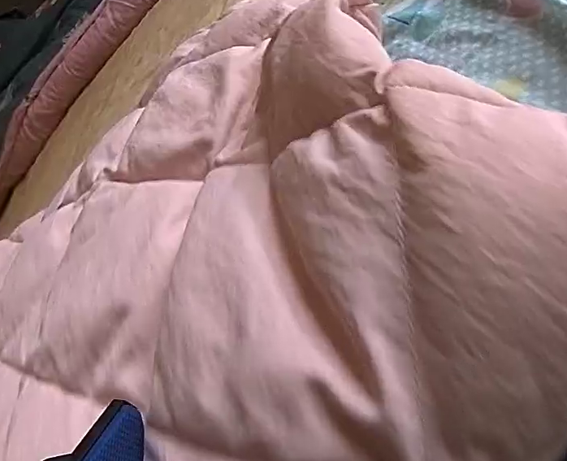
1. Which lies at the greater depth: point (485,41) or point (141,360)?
point (485,41)
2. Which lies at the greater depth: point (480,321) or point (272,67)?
point (272,67)
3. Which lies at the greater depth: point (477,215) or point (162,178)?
point (162,178)
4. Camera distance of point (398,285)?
7.8 cm
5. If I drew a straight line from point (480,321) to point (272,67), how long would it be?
8.8 cm
